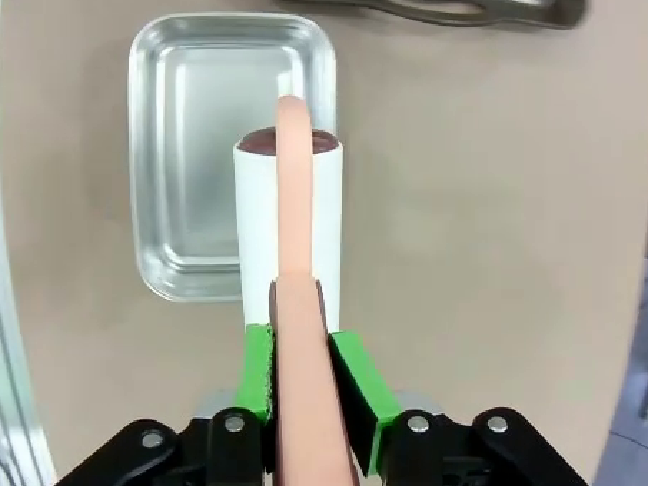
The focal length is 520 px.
Query: delta depth the spot at pixel (597, 355) vs the spot at pixel (116, 75)?
1) 64 millimeters
2) 310 millimeters
3) 141 millimeters
Result: 3
Query: If you stretched a string from the spot at pixel (399, 72) straight to the spot at pixel (116, 75), how long would it be?
1) 98 millimeters
2) 45 millimeters
3) 212 millimeters
Result: 3
Query: The spot at pixel (425, 275) to the spot at pixel (488, 438), how far?
1) 1435 millimeters
2) 534 millimeters
3) 876 millimeters
4) 326 millimeters
Result: 4
Query: For the log: distance between the spot at pixel (352, 6) and the spot at pixel (597, 355)?
1) 191 millimeters
2) 414 millimeters
Result: 2
Query: distance from camera to the spot at pixel (471, 409)?
1) 111 millimeters
2) 227 millimeters
3) 950 millimeters
4) 464 millimeters
Result: 4
Query: Tell me the distance from the viewpoint to the spot at pixel (399, 72).
1) 662 millimeters
2) 381 millimeters
Result: 2
